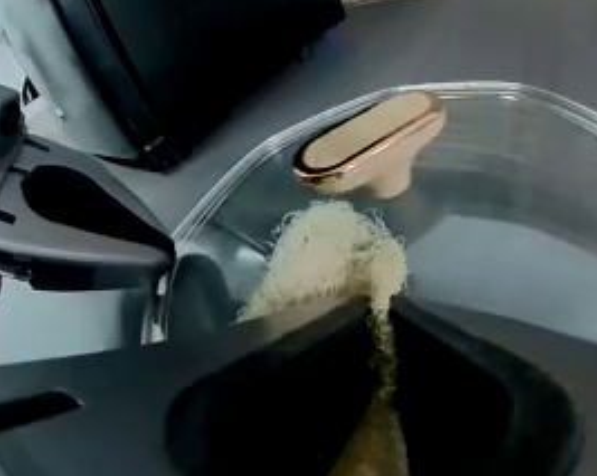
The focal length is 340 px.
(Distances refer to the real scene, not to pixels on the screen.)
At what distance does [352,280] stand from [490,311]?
0.214ft

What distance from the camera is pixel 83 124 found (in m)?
0.368

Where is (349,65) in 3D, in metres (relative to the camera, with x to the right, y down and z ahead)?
(0.057, -0.208, 0.372)

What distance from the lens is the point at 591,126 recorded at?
0.523ft

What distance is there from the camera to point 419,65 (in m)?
0.306

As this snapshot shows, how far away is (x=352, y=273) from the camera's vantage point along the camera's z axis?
127 mm

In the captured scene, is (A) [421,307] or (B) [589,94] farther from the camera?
(B) [589,94]

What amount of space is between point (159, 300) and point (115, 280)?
0.122 feet

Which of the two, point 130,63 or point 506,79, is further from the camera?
point 130,63

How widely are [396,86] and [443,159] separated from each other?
0.135 metres

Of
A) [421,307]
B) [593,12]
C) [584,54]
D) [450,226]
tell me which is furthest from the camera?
[593,12]

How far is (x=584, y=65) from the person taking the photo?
0.646ft

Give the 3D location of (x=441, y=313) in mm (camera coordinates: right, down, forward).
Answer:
(41, 24, 97)

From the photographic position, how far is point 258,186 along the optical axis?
26.7 centimetres

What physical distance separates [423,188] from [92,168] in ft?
0.691

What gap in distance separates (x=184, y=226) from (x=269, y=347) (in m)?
0.207

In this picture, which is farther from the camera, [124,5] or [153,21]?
[153,21]

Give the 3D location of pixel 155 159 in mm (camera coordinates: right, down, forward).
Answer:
(-145, -71, 333)

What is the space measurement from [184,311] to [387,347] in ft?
0.443

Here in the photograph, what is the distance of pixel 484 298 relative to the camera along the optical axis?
0.460 feet

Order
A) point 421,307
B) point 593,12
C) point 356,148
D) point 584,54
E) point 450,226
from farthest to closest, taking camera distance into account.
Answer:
point 593,12 > point 584,54 > point 450,226 > point 356,148 > point 421,307

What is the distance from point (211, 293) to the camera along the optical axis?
0.211 meters

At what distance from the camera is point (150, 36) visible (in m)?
0.284
